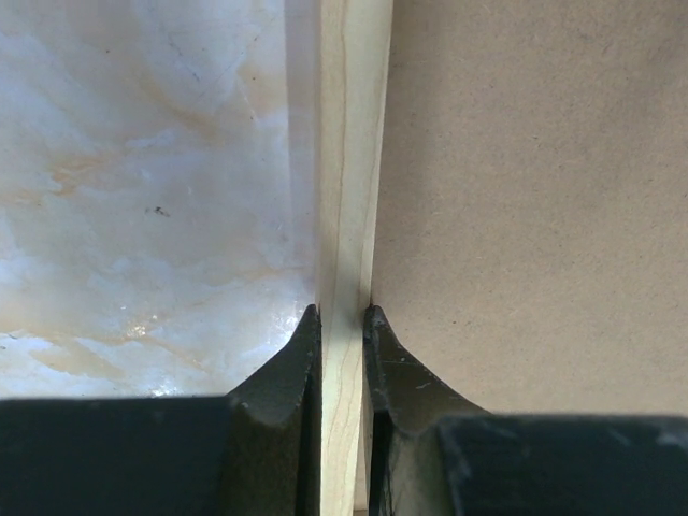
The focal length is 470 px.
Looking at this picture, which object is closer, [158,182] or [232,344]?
[158,182]

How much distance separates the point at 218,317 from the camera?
0.15 metres

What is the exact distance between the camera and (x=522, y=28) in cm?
11.3

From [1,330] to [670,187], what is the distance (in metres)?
0.22

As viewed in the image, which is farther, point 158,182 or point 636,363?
point 636,363

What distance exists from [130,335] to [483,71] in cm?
13.5

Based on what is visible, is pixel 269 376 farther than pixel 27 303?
No

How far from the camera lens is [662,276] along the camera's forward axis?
0.17 meters

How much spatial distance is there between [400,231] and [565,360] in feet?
0.32

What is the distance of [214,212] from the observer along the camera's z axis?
0.13 m

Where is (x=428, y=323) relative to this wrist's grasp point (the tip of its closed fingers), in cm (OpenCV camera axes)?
(2.9, 0.4, 1.7)

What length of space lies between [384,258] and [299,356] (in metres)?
0.06

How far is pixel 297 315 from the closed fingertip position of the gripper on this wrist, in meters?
0.02

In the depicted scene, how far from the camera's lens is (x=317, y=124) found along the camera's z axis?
0.12m

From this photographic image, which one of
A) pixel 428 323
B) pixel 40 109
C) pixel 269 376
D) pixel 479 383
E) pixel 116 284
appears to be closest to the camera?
pixel 269 376

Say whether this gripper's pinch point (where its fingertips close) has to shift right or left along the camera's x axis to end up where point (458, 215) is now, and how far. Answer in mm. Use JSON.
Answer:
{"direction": "right", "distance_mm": 34}

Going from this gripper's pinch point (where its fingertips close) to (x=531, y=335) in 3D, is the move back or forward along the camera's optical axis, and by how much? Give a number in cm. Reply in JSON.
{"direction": "forward", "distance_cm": 2.6}

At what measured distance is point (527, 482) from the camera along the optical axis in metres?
0.03

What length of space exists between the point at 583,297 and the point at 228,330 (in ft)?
0.42

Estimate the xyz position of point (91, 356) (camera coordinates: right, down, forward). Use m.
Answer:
(-0.086, 0.034, 0.158)

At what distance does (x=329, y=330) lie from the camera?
0.16m

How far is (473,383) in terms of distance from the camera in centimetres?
18.8

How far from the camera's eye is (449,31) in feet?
0.37

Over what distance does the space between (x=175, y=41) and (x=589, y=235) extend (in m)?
0.14

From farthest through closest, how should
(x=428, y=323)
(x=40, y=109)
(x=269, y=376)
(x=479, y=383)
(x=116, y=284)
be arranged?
(x=479, y=383) > (x=428, y=323) > (x=116, y=284) > (x=40, y=109) > (x=269, y=376)

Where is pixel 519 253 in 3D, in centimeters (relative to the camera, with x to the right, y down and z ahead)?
(5.8, -0.2, 15.3)

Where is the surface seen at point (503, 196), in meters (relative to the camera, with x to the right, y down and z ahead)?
(0.048, -0.019, 0.140)
